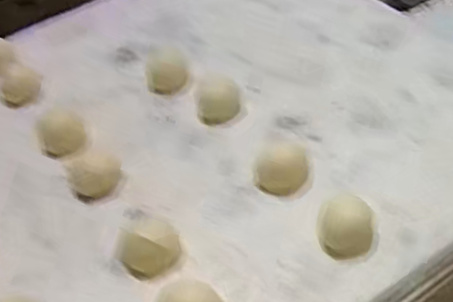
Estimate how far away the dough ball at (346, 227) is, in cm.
45.5
